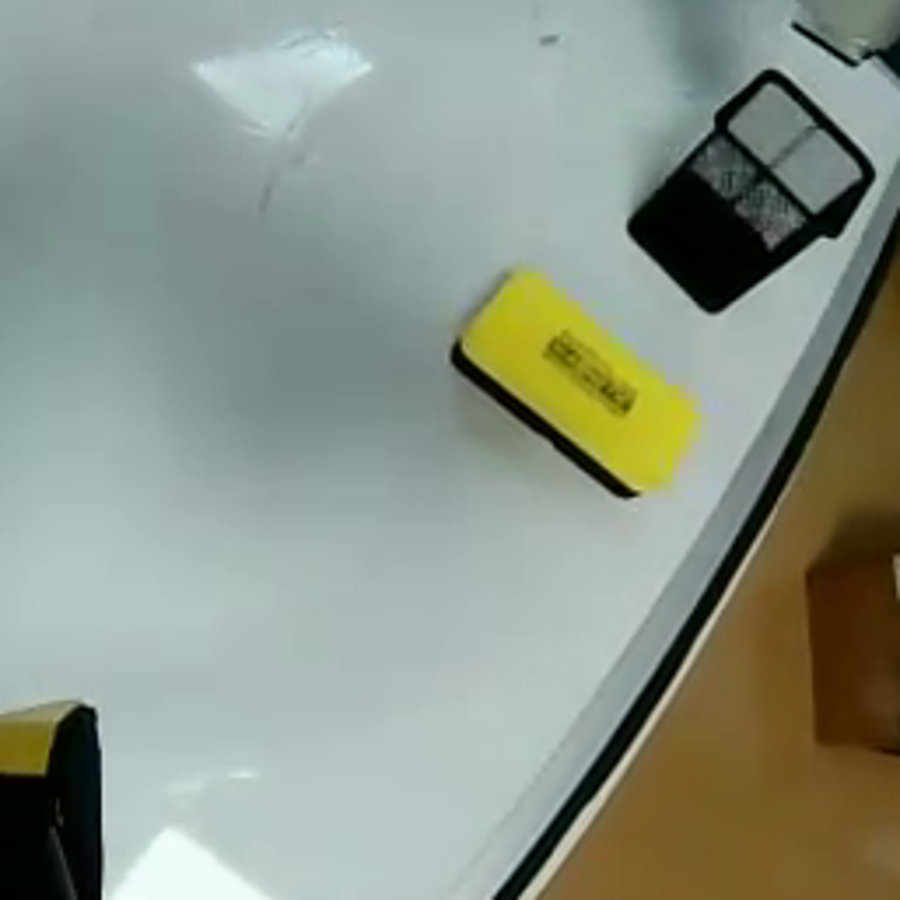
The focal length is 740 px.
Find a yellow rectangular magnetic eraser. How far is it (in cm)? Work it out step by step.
Pixel: (534, 348)
Edges: (485, 309), (676, 468)
Size in the image = sqrt((676 - 485)^2 + (468 - 309)^2) = 249 px
Actual size ≈ 11.0 cm
Depth = focal length * actual size / size in the image = 740 * 11.0 / 249 = 32.7 cm
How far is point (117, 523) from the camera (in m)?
0.26
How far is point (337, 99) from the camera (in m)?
0.36
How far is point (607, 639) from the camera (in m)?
0.31
